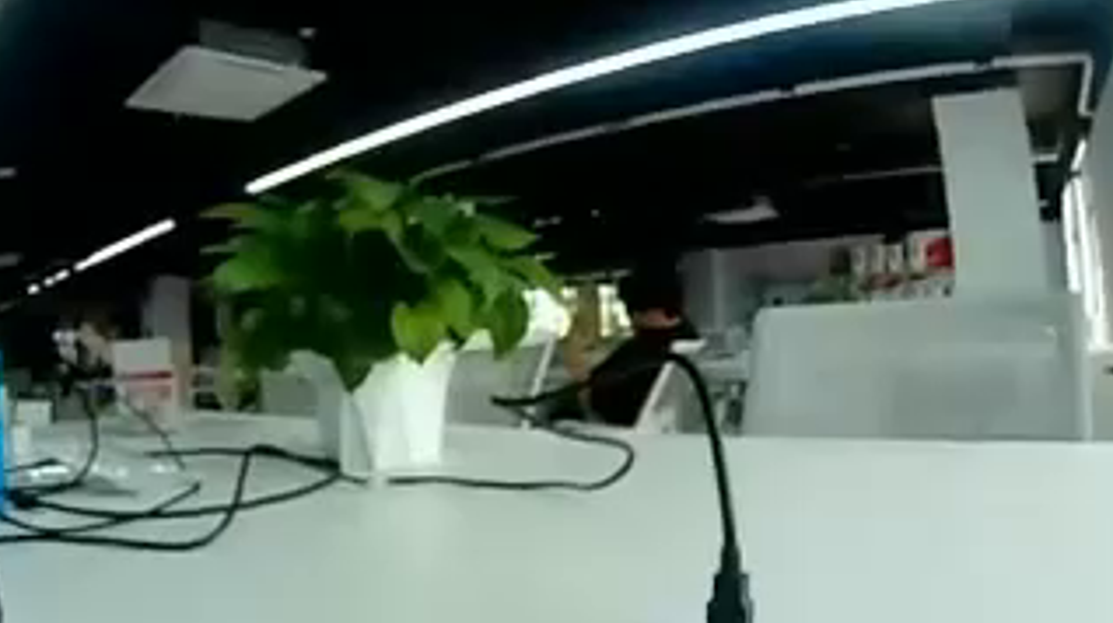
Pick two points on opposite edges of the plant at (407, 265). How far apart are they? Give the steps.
Physical size ≈ 33.1 cm
Edges: (223, 308), (533, 236)
Size in pixels = √((533 − 223)² + (308 − 236)²) = 318 px
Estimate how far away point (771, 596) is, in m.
0.316
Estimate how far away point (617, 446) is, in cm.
81.0
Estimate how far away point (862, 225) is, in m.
5.066
